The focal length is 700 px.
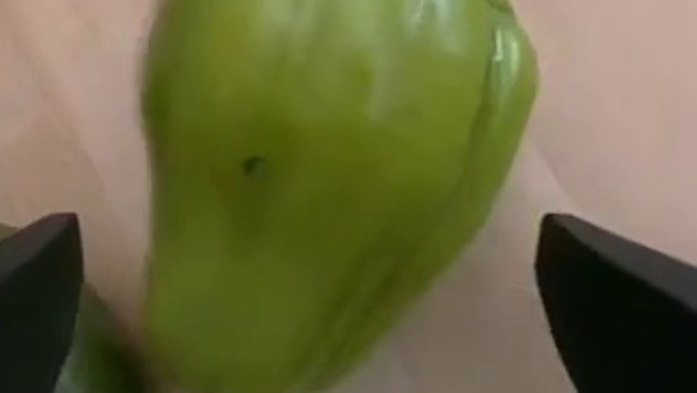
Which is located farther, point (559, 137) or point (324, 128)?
point (559, 137)

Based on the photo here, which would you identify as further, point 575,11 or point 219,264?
point 575,11

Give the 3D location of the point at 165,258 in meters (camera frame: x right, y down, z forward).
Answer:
(-0.035, 0.012, 0.130)

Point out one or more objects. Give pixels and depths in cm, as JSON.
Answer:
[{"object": "light green fruit", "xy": [331, 132], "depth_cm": 11.7}]

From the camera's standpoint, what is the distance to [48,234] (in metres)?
0.088

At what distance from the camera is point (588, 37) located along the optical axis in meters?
0.160

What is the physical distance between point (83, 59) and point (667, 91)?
13.9cm

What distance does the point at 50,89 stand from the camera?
0.176 m

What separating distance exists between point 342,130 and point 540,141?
6.1cm

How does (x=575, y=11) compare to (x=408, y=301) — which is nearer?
(x=408, y=301)

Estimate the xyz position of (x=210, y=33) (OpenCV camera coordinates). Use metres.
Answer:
(-0.024, -0.028, 0.116)

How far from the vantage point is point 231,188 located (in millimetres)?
122

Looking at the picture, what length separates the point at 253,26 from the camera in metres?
0.115

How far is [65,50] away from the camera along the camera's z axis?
0.578 ft

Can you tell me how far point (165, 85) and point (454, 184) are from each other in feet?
0.177

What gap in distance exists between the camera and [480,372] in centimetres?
16.1

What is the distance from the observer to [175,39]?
120 millimetres

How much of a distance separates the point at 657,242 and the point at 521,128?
45mm
